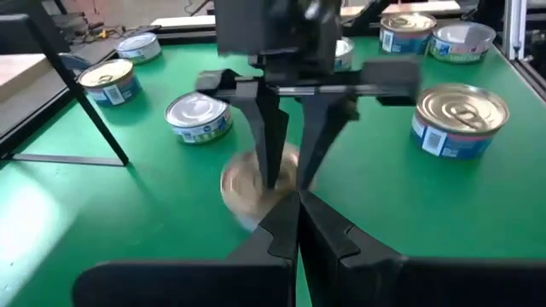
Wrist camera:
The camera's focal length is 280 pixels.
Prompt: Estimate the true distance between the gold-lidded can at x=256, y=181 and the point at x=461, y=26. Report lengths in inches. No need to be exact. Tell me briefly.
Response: Somewhere around 18 inches.

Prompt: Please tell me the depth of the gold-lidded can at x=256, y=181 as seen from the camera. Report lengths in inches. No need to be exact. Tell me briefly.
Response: About 9 inches from the camera.

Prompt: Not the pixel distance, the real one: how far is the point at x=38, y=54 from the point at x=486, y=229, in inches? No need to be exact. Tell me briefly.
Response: Somewhere around 17 inches.

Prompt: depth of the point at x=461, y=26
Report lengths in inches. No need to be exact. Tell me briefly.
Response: 17 inches, roughly.

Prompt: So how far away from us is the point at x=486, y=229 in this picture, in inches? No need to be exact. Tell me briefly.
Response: 9 inches from the camera.

